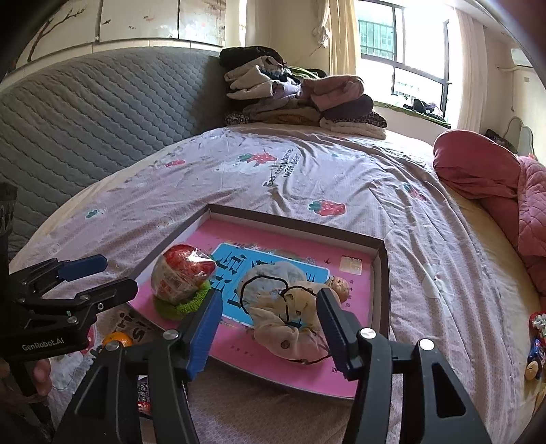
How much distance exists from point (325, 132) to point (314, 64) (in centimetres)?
187.7

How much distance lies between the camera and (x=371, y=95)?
7.097ft

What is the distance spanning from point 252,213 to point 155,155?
620 millimetres

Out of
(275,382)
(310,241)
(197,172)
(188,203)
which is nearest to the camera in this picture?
(275,382)

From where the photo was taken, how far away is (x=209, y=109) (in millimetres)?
1041

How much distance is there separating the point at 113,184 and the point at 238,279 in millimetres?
566

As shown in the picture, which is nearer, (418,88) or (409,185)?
(409,185)

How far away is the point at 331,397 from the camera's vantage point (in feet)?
0.410

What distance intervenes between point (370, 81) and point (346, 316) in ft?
11.449

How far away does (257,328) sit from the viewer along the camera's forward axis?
17.6 cm

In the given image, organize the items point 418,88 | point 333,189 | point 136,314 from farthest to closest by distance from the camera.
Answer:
point 418,88 > point 333,189 > point 136,314

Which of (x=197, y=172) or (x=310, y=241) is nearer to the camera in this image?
(x=310, y=241)

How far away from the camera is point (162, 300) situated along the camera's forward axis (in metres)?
0.207

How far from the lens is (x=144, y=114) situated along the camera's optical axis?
0.676 meters

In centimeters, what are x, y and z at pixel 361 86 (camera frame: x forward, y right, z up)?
(83.2, 48.7, 82.1)

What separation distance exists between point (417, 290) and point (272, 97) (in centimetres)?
122.5

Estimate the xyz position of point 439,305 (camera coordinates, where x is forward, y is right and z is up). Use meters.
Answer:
(0.201, 0.224, -0.087)

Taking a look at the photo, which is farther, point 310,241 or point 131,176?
point 131,176

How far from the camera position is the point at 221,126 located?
3.792 ft

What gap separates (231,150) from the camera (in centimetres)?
65.3

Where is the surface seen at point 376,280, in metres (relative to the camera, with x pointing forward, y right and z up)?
(0.249, 0.139, -0.055)

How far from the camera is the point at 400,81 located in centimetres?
202.0

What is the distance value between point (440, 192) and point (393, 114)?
2369 millimetres
